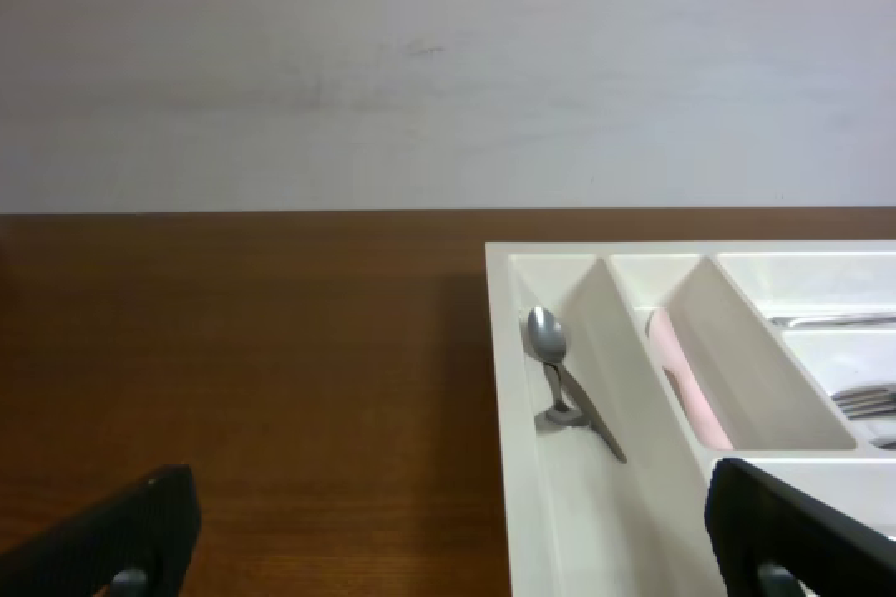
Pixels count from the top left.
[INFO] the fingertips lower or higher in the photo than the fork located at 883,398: lower
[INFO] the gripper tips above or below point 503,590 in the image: above
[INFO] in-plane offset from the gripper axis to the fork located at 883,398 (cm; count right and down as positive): [26.3, 12.7]
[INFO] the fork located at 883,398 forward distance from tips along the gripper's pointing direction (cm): 19.8
